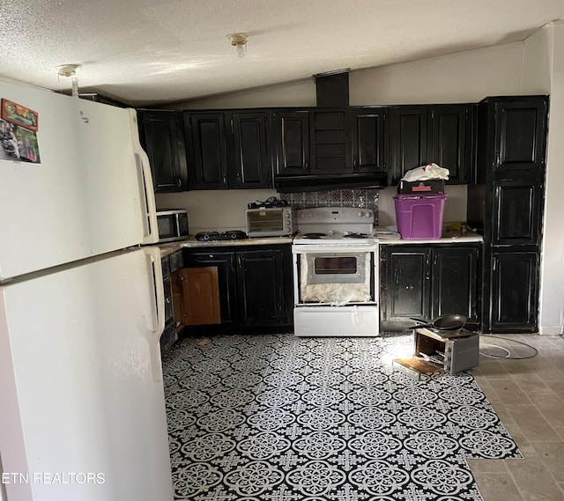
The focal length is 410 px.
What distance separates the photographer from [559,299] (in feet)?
12.0

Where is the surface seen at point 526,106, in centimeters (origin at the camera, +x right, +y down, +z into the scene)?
(208, -122, 348)

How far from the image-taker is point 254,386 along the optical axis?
2920 mm

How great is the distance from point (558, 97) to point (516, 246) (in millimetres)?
1286

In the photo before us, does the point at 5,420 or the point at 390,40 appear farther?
the point at 390,40

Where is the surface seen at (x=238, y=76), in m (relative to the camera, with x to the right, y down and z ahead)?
(-0.37, -1.49, 3.50)

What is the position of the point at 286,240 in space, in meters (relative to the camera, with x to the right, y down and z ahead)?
(0.05, -0.09, 3.84)

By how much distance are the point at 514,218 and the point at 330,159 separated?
1.72 meters

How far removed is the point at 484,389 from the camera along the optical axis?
107 inches

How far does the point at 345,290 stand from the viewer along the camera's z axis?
12.4 feet

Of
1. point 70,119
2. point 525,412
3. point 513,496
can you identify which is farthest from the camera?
point 525,412

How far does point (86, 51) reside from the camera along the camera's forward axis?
239cm

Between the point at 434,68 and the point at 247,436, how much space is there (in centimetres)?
375

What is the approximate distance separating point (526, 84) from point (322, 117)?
1943 millimetres

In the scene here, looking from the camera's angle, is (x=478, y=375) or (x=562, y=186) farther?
(x=562, y=186)

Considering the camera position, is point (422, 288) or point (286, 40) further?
point (422, 288)

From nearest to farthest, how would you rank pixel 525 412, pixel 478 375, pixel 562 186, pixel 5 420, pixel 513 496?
pixel 5 420 → pixel 513 496 → pixel 525 412 → pixel 478 375 → pixel 562 186

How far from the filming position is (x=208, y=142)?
395 centimetres

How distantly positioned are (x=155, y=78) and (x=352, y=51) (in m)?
1.57

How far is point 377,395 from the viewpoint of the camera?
2.70 m

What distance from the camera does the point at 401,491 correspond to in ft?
6.07

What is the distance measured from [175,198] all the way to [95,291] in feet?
11.1

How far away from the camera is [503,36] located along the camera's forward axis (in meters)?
3.59
